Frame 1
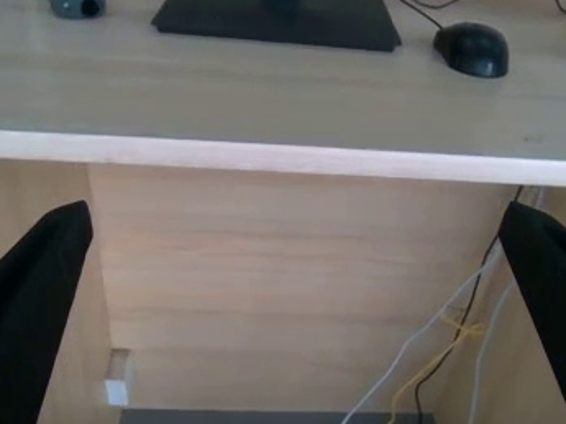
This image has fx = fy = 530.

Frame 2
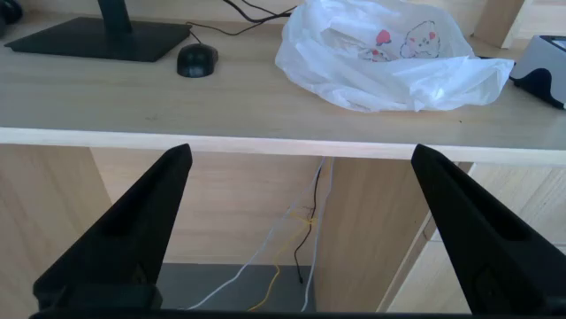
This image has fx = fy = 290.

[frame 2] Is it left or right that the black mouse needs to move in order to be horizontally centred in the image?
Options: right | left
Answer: right
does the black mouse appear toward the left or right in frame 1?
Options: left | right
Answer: right
